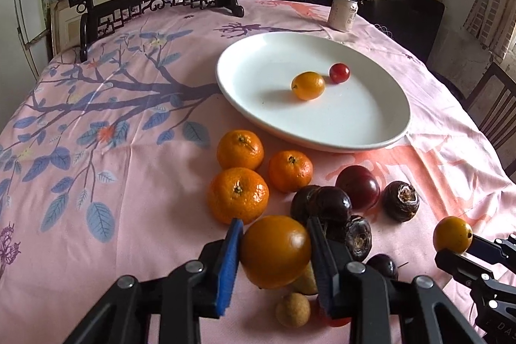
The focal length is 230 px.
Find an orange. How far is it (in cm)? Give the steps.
Pixel: (239, 192)
Edge pixels: (207, 195), (268, 196)
Size in pixels = √((268 − 207)² + (196 − 195)²) = 61 px
Physical size ≈ 4.5 cm
Distance = focal length × physical size ÷ size in pixels = 230 × 4.5 ÷ 61 = 17.0 cm
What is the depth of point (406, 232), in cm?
19.1
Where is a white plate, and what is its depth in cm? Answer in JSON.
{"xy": [365, 112], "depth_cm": 28.2}
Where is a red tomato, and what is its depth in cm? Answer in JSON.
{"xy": [340, 71], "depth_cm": 29.7}
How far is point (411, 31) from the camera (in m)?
1.13
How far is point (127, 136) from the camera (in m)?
0.21
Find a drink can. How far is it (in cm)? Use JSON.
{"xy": [344, 8], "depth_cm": 44.9}
